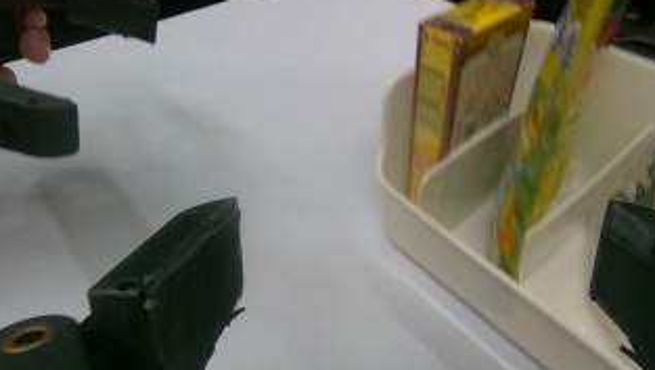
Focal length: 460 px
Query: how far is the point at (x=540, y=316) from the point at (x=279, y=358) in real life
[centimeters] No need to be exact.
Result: 12 centimeters
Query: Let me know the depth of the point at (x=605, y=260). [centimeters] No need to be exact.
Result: 8 centimeters
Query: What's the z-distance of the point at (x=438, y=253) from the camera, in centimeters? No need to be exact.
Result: 22 centimeters
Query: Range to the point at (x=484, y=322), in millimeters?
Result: 221 millimeters
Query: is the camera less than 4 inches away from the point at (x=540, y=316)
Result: No
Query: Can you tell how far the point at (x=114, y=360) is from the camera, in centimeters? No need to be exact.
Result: 7 centimeters
